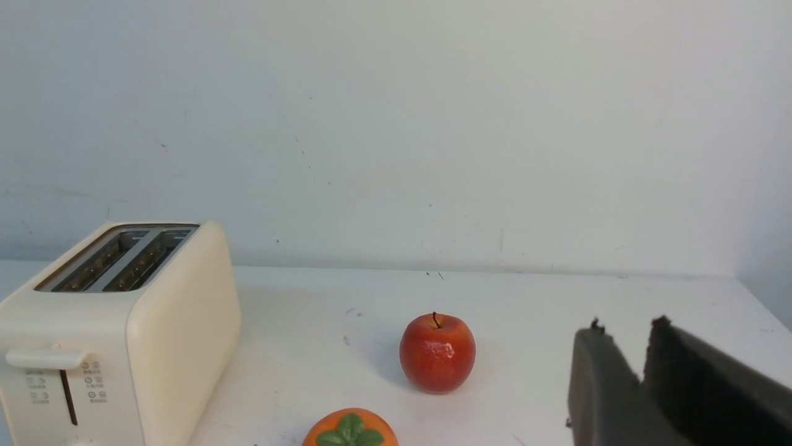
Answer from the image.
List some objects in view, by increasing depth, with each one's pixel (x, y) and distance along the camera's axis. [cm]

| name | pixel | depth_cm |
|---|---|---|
| white toaster | [127, 337] | 41.1 |
| red apple | [437, 351] | 55.2 |

